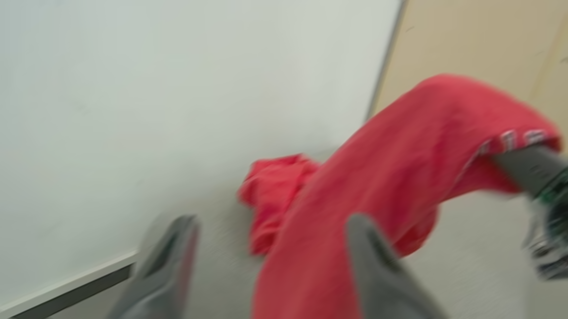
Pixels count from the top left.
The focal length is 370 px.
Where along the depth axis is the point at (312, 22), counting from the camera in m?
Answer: Looks like 1.13m.
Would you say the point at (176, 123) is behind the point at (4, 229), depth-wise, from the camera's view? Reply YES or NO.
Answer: YES
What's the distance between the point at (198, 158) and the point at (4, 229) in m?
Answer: My estimate is 0.45m.
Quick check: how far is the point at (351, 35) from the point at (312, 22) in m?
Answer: I'd say 0.28m.
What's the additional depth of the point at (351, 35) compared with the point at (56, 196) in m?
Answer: The point at (351, 35) is farther by 0.73m.
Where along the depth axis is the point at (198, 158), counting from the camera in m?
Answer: The point at (198, 158) sits about 0.91m away.
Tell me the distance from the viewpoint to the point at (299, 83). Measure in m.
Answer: Around 1.18m.
